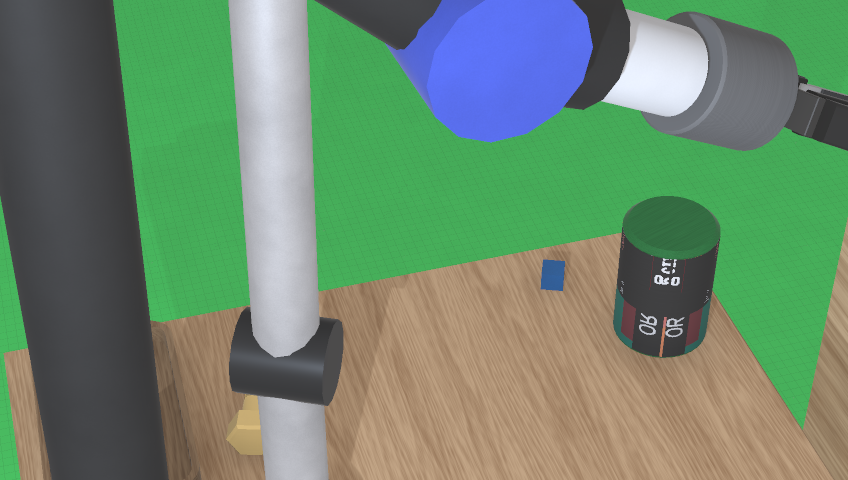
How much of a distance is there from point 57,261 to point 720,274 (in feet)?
6.07

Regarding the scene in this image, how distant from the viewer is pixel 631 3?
10.051 feet

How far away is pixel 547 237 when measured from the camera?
2.54 m

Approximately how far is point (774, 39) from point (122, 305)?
0.35 meters

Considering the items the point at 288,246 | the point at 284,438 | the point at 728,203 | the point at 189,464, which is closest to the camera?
the point at 288,246

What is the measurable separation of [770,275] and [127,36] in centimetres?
126.2

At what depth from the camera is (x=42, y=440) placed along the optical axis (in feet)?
3.88

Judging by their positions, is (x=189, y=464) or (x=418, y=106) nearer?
(x=189, y=464)

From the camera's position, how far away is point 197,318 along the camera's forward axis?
4.307 feet

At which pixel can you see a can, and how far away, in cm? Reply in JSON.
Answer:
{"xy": [665, 276], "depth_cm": 121.7}

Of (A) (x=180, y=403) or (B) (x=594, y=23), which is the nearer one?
(B) (x=594, y=23)

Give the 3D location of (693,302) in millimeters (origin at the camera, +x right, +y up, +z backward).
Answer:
(205, -48, -1239)

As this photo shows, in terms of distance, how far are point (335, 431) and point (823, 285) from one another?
4.602 feet

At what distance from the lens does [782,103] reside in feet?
2.68

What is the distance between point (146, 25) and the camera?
3.01m

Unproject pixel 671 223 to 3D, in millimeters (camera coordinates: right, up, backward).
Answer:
(187, 12, -1230)

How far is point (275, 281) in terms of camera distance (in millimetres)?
958

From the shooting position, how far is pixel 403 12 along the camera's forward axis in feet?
2.26
